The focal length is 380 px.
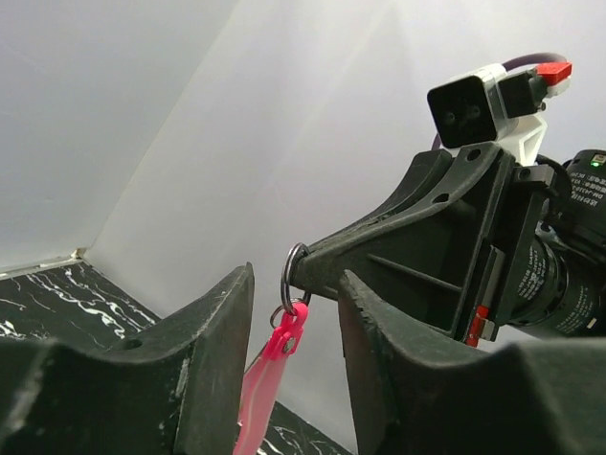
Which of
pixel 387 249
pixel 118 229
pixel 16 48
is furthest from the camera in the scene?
pixel 118 229

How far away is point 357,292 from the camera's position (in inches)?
4.37

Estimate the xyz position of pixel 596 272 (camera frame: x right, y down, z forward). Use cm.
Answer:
(18.3, 2.8, 23.4)

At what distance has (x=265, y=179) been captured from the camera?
0.709 meters

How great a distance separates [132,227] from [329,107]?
45.7cm

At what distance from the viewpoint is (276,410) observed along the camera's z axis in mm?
652

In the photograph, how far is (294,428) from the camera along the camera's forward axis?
2.090 ft

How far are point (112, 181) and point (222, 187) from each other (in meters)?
0.209

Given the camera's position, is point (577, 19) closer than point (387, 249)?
No

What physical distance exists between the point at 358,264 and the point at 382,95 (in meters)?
0.568

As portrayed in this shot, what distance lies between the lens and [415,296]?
18.0cm

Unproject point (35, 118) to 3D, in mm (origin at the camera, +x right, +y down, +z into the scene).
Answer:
(-353, -144, 486)

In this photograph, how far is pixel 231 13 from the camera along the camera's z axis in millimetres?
702

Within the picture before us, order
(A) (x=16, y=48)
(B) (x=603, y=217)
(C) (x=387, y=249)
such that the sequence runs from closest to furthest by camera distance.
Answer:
(C) (x=387, y=249) < (B) (x=603, y=217) < (A) (x=16, y=48)

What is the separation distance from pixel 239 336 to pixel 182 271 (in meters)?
0.672

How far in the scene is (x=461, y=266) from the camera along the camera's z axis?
0.181 metres

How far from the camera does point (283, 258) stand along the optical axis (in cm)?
71.2

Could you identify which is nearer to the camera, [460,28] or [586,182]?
[586,182]

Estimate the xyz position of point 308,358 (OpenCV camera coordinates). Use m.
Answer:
(0.011, 0.252, 0.719)

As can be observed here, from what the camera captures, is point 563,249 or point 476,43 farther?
point 476,43

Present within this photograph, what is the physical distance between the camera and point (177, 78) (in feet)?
2.263

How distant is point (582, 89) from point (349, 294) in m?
0.704

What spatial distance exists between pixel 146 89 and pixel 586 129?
2.409 feet
